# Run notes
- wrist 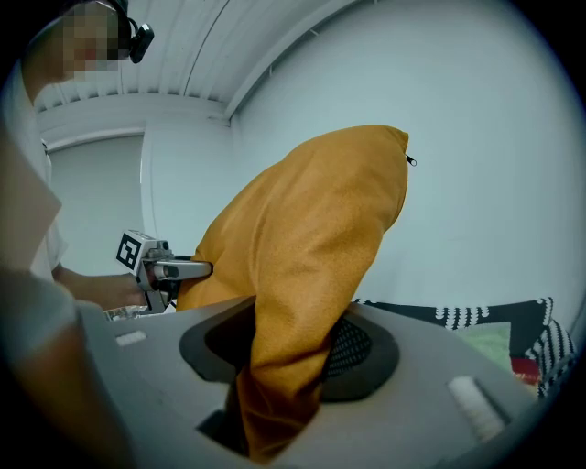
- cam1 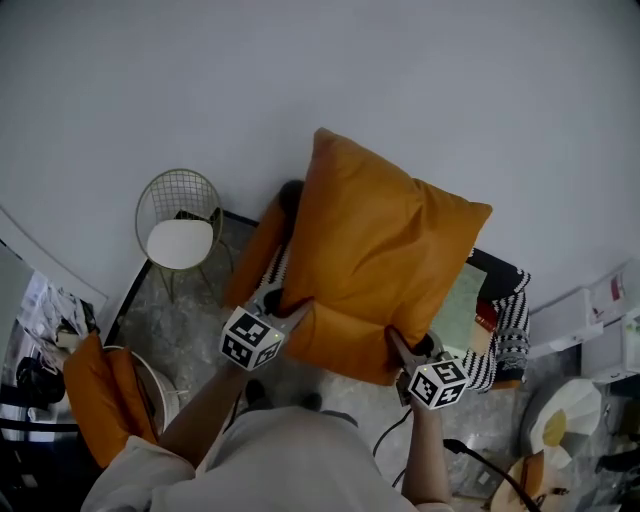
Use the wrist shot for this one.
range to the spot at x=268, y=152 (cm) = 127.0
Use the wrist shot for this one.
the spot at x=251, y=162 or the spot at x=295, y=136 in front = spot at x=295, y=136
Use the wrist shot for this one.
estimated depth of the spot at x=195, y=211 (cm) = 129.7
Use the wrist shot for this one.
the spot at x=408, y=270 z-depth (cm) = 69.0
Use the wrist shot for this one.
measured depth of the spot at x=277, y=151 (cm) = 119.2
